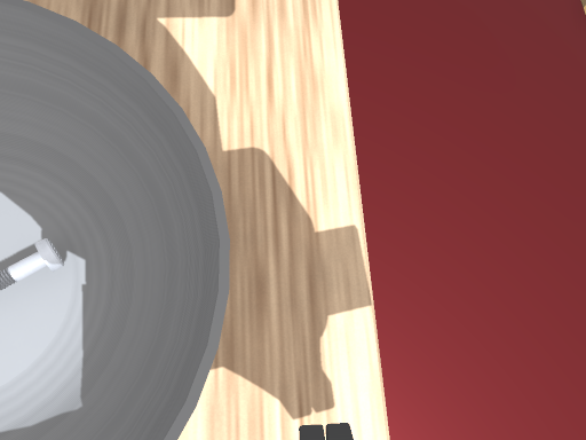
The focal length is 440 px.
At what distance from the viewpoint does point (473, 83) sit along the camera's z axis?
119.2 cm

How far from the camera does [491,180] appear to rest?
1.096 metres

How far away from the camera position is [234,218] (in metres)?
0.183

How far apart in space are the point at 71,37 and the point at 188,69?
0.202ft

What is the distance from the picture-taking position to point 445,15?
1256mm

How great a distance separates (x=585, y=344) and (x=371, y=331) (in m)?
1.058

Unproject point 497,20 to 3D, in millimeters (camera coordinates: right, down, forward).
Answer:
(595, -582, 1295)

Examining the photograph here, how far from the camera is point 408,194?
1.032 metres

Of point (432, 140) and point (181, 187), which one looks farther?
point (432, 140)

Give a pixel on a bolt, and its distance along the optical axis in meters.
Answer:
[32, 264], 0.149 meters

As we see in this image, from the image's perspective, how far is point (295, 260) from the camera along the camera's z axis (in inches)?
7.17

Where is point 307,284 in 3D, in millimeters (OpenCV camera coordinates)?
(6, 26, 180)

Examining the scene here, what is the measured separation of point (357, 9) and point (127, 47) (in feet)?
3.718

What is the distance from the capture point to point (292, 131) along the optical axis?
0.202m

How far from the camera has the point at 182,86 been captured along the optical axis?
7.80 inches

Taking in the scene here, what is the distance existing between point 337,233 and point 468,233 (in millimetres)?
927

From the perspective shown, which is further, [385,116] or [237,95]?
[385,116]

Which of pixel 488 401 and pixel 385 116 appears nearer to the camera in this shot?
pixel 488 401
